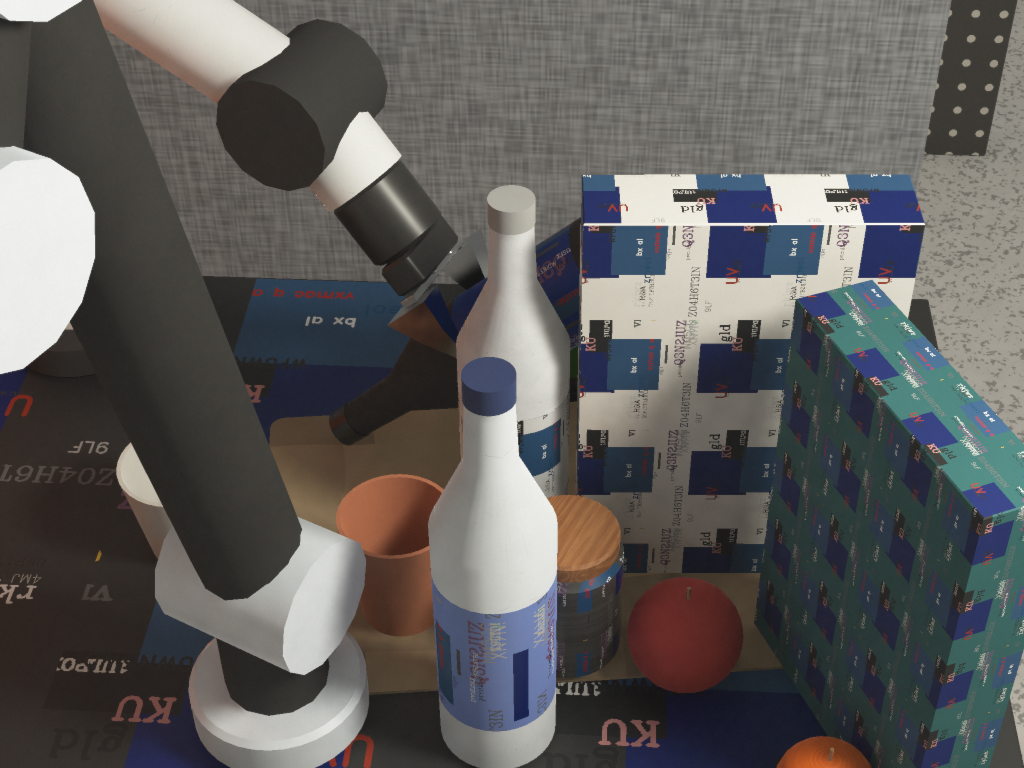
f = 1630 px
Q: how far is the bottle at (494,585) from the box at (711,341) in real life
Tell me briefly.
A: The distance is about 222 mm.
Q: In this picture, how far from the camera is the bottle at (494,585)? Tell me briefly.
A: 935 mm, roughly.
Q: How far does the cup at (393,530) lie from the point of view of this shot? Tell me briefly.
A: Its depth is about 1149 mm.
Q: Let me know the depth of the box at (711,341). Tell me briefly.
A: Around 1036 mm.
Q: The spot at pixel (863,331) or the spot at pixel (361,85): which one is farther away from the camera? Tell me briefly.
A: That would be the spot at pixel (361,85).
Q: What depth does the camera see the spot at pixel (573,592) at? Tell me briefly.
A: 1043 mm from the camera.
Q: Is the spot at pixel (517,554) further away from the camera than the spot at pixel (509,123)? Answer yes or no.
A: No
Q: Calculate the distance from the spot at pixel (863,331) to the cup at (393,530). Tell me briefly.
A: 383 mm
